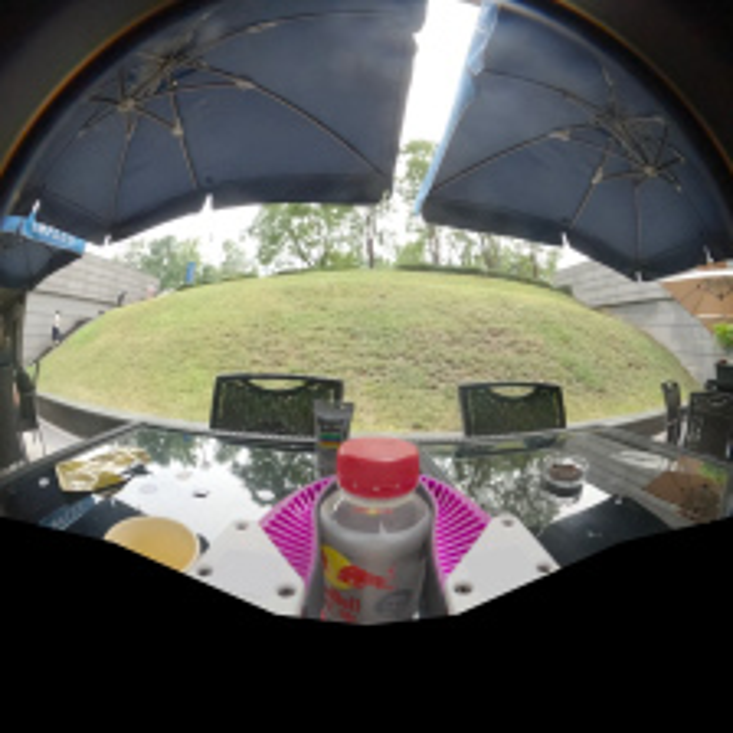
Is the surface at (453,400) in front of the surface at (175,541), as seen from the camera? True or false?
Answer: False
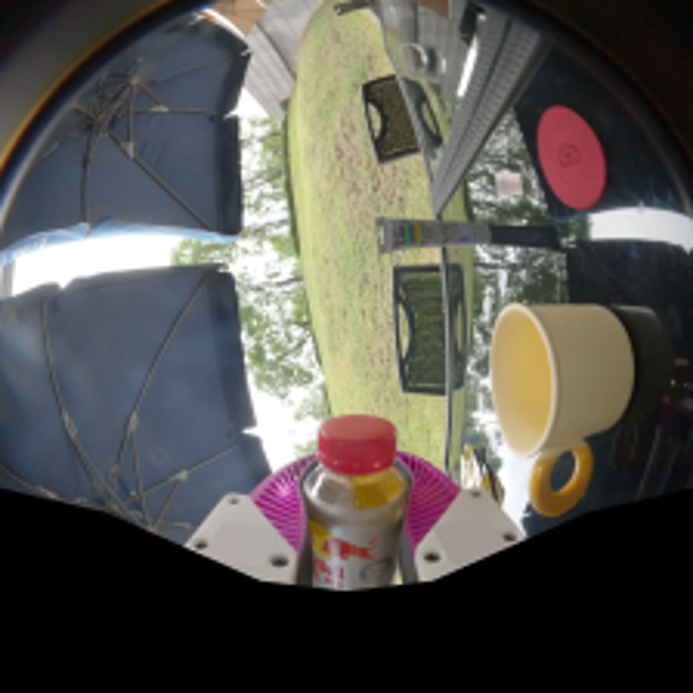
Is the surface at (549,221) in front of the surface at (527,422), as seen from the camera? True or false?
Answer: False
